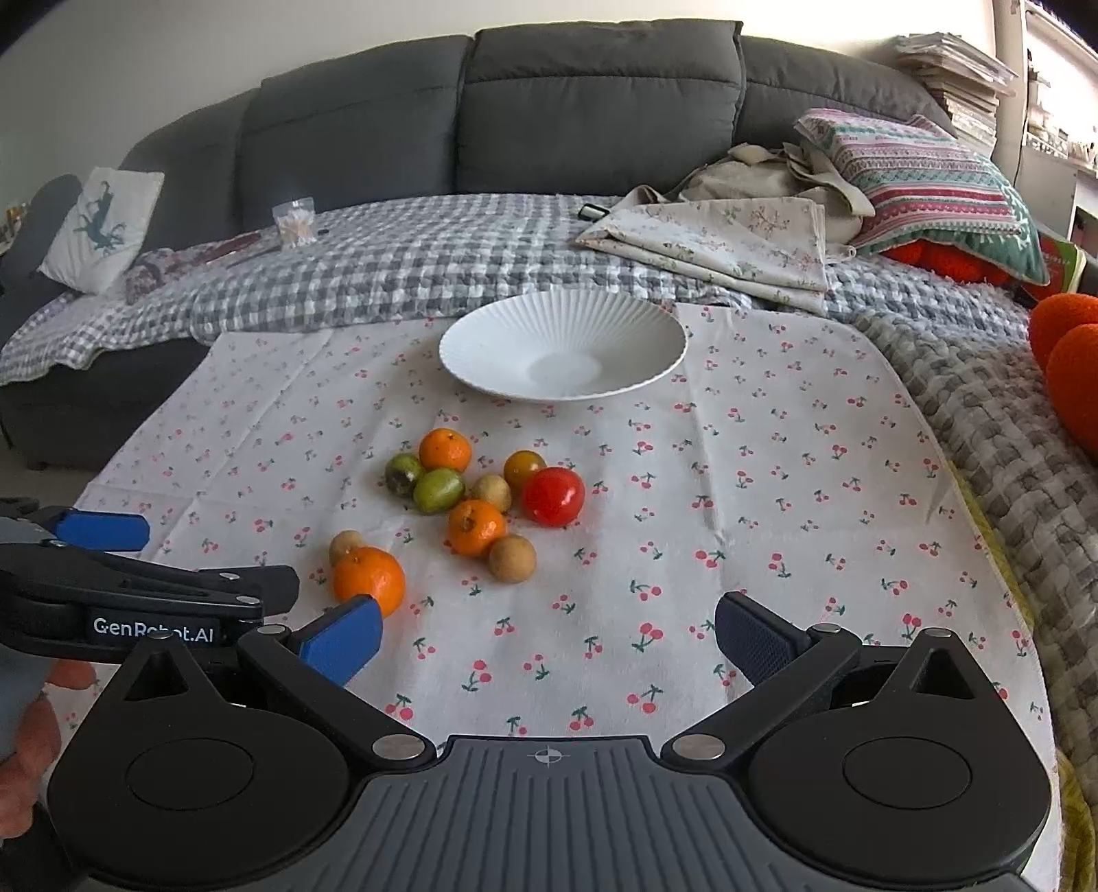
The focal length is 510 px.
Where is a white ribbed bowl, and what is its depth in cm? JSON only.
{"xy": [558, 345], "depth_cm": 48.7}
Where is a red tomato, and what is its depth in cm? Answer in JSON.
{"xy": [554, 490], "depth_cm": 30.9}
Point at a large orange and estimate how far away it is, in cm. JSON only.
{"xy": [364, 571], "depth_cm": 25.6}
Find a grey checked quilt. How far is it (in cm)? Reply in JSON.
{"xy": [413, 258], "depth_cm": 57.9}
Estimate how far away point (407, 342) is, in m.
0.525
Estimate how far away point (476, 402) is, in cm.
43.1
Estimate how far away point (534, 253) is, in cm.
57.5
